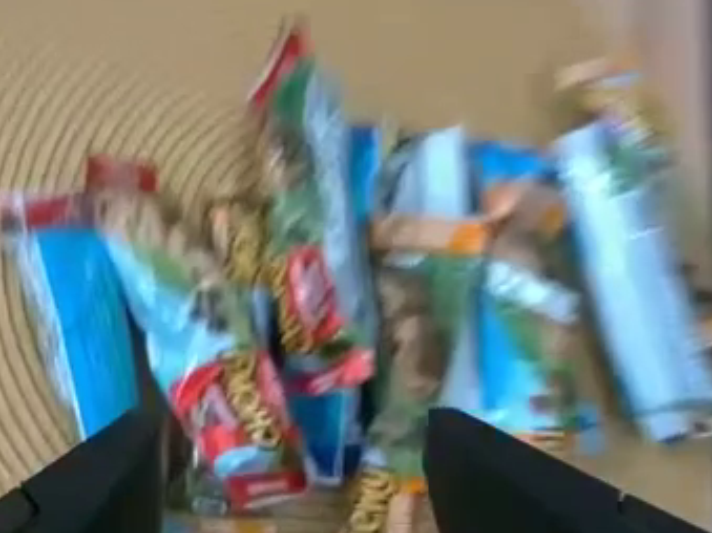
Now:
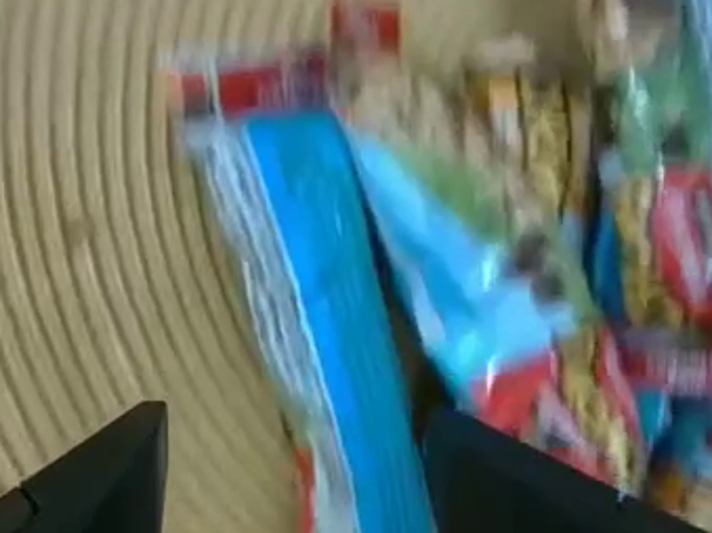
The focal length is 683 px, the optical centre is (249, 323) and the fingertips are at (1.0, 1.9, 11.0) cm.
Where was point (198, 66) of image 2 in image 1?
[12, 198]
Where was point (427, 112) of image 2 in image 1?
[145, 219]
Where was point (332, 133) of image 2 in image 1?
[95, 237]
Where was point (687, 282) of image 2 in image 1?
[304, 320]
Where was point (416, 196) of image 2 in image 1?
[142, 272]
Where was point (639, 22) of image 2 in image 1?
[287, 165]
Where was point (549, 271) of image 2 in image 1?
[218, 314]
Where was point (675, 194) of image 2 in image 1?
[295, 265]
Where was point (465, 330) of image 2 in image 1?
[170, 354]
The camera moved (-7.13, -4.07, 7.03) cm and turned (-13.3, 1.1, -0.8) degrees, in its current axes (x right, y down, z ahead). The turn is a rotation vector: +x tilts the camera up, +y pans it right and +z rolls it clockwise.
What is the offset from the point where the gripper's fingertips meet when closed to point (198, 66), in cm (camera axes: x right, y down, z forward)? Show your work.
In image 1: (12, 198)
Lens distortion: small
Without the rotation = (12, 198) rotated by (13.3, -1.1, 0.8) degrees = (-18, 18)
Shift in x = -18 − 198 = -216 px
Pixels from centre = -18 − 249 = -267 px
Depth = (focal length × move right − pixels from centre × move ahead) / shift = (683 × (-7.13) − (-267) × 7.03) / (-216) = (-4869.79 − (-1877.01)) / (-216) = -2992.78 / (-216) = 13.9 cm
Right of the camera = (x − centre x) × depth / focal length = (198 − 249) × 13.9 / 683 = -1.0 cm
Down from the camera = (y − centre y) × depth / focal length = (66 − 323) × 13.9 / 683 = -5.2 cm
Offset = (right, down, depth) − fingertips = (-1.0, -5.2, 13.9) − (1.0, 1.9, 11.0) = (-2.0, -7.1, 2.9) cm
Between the fingers? no
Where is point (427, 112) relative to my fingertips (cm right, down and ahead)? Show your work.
In image 1: (145, 219)
Lens distortion: small
Without the rotation = (145, 219) rotated by (13.3, -1.1, 0.8) degrees = (127, 45)
Shift in x = 127 − 427 = -300 px
Pixels from centre = 127 − 249 = -122 px
Depth = (focal length × move right − pixels from centre × move ahead) / shift = (683 × (-7.13) − (-122) × 7.03) / (-300) = (-4869.79 − (-857.66)) / (-300) = -4012.13 / (-300) = 13.4 cm
Right of the camera = (x − centre x) × depth / focal length = (427 − 249) × 13.4 / 683 = 3.5 cm
Down from the camera = (y − centre y) × depth / focal length = (112 − 323) × 13.4 / 683 = -4.1 cm
Offset = (right, down, depth) − fingertips = (3.5, -4.1, 13.4) − (1.0, 1.9, 11.0) = (2.5, -6.0, 2.4) cm
Between the fingers? no
